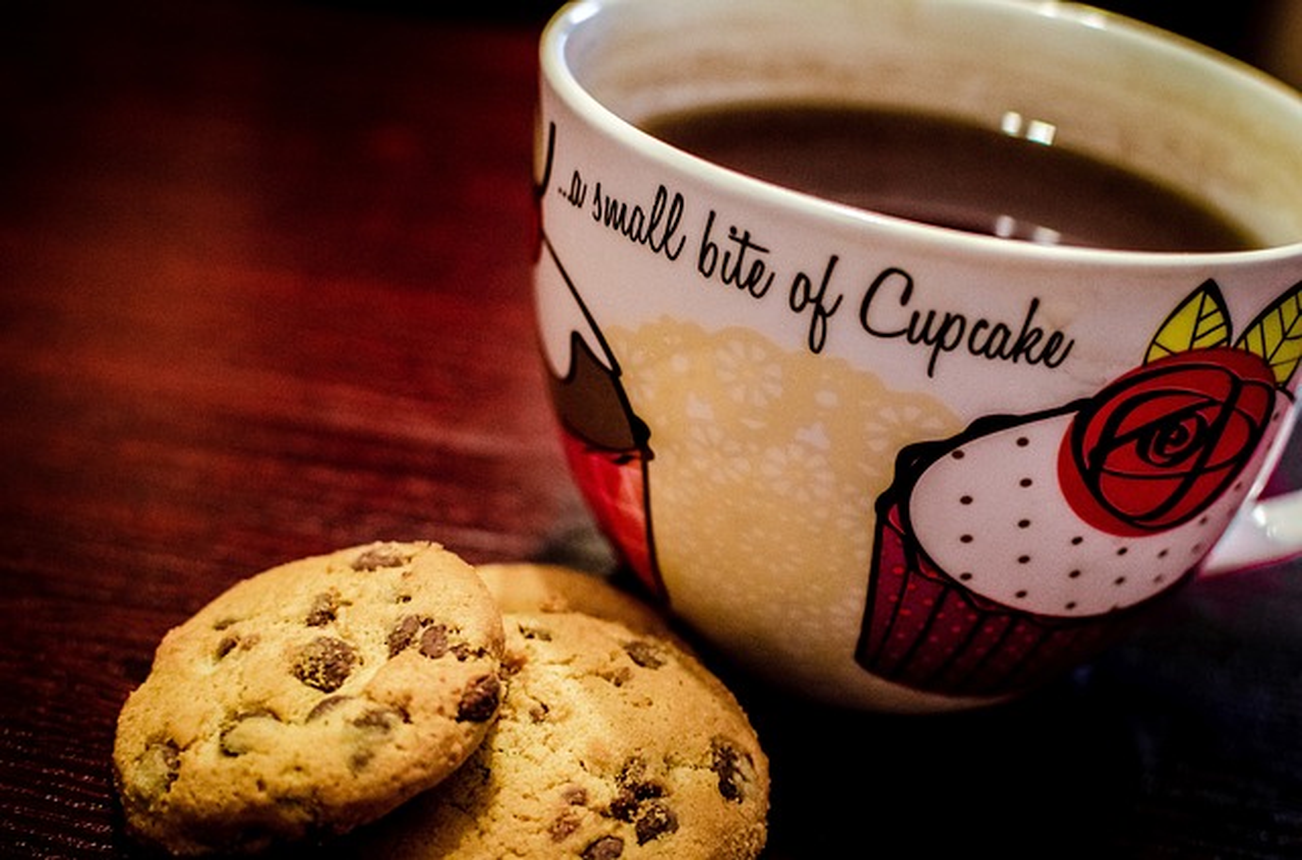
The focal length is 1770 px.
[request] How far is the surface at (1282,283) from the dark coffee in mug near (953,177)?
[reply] I'd say 0.068 metres.
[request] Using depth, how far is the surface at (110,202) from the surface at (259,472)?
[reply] About 0.089 metres apart.
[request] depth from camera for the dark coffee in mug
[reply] Maybe 0.235 metres.
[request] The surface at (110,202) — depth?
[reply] Estimated at 0.303 metres.
